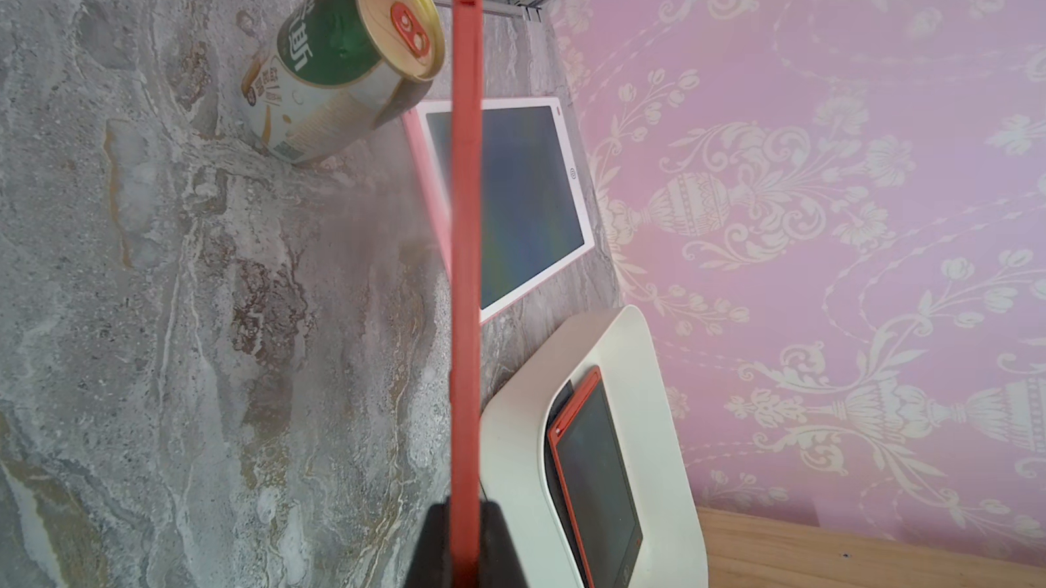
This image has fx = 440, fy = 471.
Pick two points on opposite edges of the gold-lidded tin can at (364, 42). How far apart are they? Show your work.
True size ≈ 11.4 cm
Edges: (248, 117), (431, 0)
Apparent size = √((431 - 248)² + (117 - 0)²) = 217 px
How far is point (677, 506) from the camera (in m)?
0.540
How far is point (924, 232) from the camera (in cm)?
46.5
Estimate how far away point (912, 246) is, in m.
0.473
